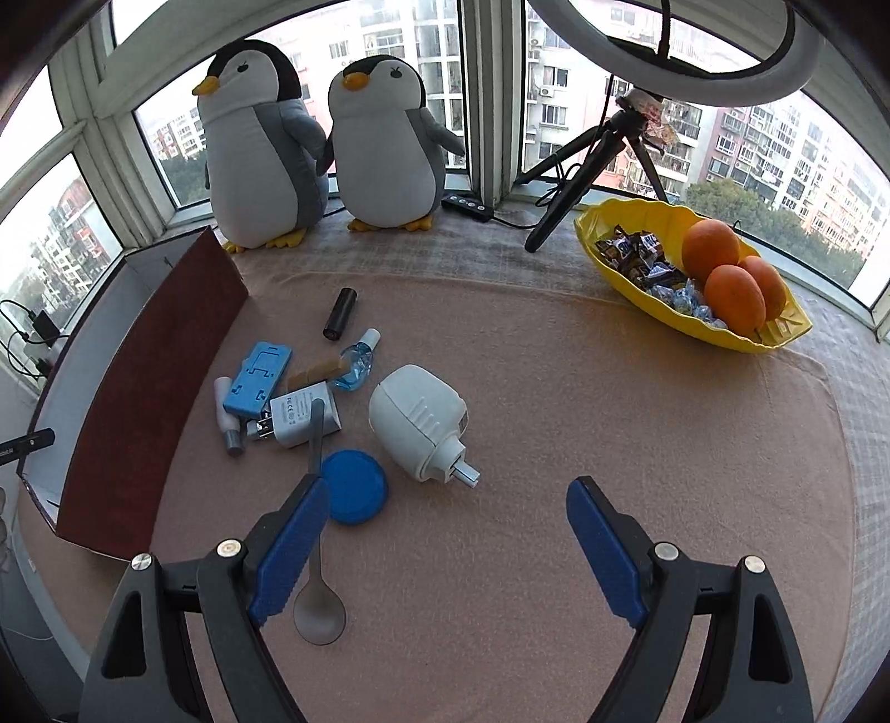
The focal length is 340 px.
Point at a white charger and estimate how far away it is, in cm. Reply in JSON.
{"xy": [418, 417], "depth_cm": 18.7}
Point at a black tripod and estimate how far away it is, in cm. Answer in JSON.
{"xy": [628, 124], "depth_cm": 22.2}
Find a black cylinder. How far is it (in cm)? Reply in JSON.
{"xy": [338, 320], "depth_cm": 28.5}
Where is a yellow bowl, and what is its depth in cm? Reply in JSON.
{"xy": [668, 222], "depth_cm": 31.4}
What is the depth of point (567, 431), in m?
0.232
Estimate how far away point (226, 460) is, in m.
0.233
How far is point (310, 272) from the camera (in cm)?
34.4
